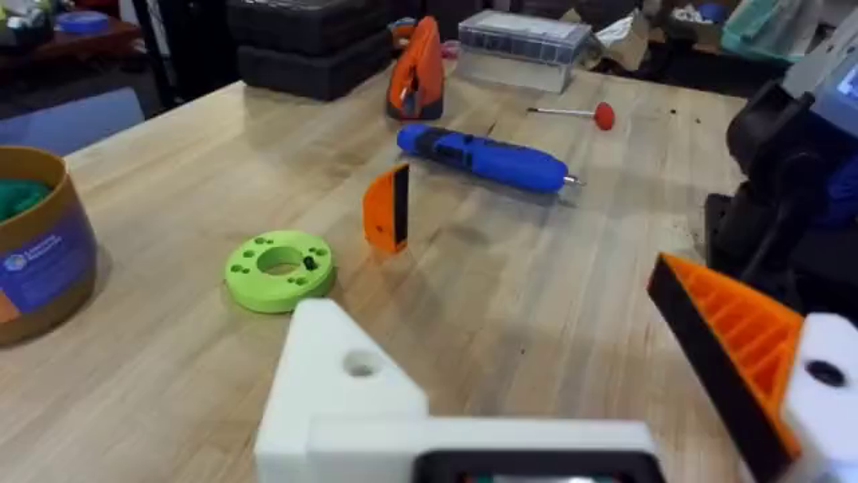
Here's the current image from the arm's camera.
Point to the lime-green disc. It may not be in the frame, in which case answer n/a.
column 279, row 270

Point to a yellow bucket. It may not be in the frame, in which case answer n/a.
column 32, row 242

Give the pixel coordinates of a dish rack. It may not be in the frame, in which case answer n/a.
n/a

